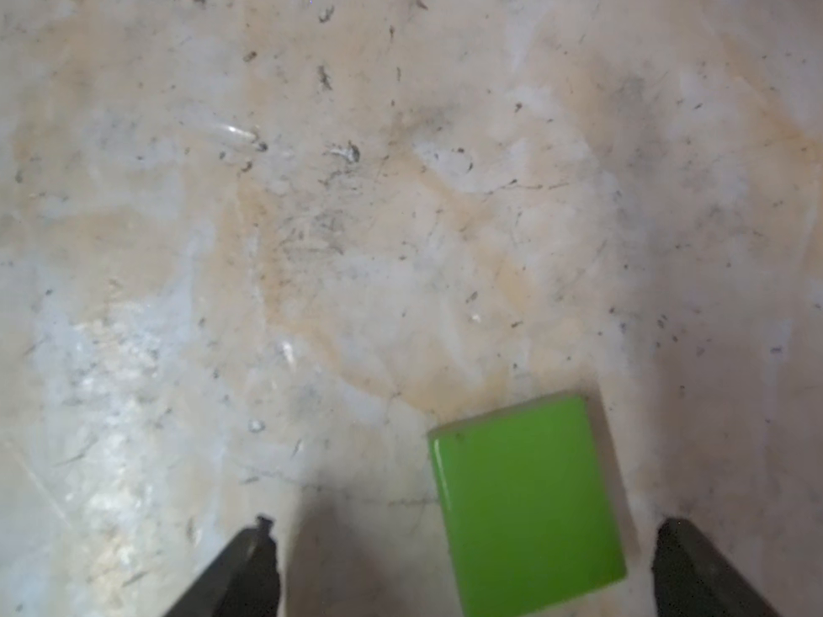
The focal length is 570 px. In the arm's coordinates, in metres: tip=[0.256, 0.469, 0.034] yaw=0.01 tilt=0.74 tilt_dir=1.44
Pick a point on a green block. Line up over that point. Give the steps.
Green block: pixel (528, 508)
Spot straight below the gripper: (458, 573)
Offset right in the picture ≈ 0.012 m
Offset up in the picture ≈ 0.010 m
Picture right, in the arm's axes = (cos(yaw), sin(yaw)) = (cos(0.01), sin(0.01)) = (1.000, 0.010)
Picture up, in the arm's axes = (-sin(yaw), cos(yaw)) = (-0.010, 1.000)
Move = offset right × picture right + offset up × picture up = 0.012 × (1.000, 0.010) + 0.010 × (-0.010, 1.000) = (0.012, 0.010) m
Goal = tip + move = (0.256, 0.469) + (0.012, 0.010) = (0.268, 0.479) m
Length of the move = √(0.012² + 0.010²) = 0.016 m
Already lined up (within 0.02 m)? 0.016 < 0.02, so yes
